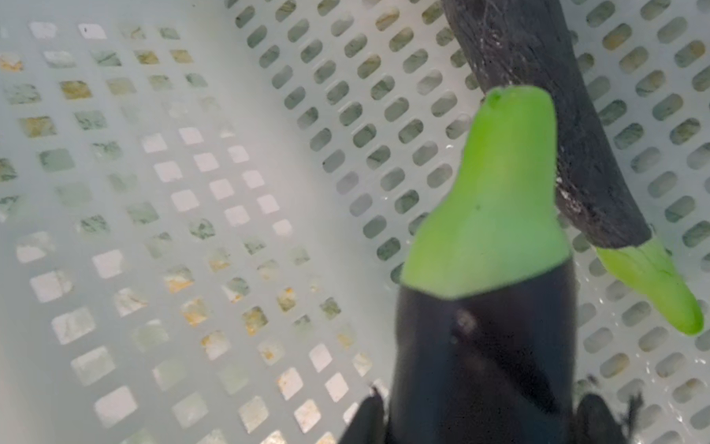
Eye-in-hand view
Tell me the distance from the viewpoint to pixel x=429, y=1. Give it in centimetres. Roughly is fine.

~19 cm.

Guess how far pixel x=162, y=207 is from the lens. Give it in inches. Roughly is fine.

~7 in.

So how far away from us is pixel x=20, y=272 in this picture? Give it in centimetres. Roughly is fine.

~14 cm.

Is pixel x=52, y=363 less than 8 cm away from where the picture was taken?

No.

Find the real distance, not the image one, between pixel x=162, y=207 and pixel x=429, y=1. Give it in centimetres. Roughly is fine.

~11 cm.

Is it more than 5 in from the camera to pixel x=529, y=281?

No.

